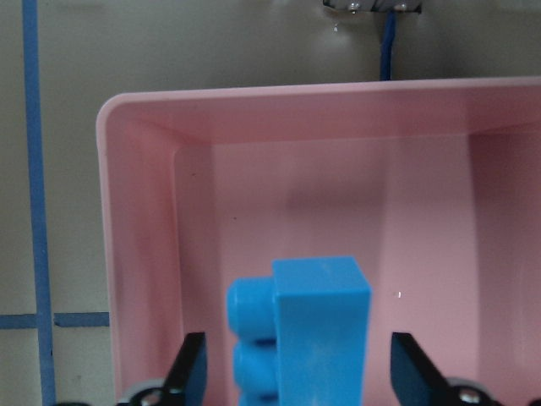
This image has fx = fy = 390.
<question>Is the blue block at column 299, row 320 inside 4 centimeters of the manipulator's finger tips? Return a boolean.</question>
<answer>True</answer>
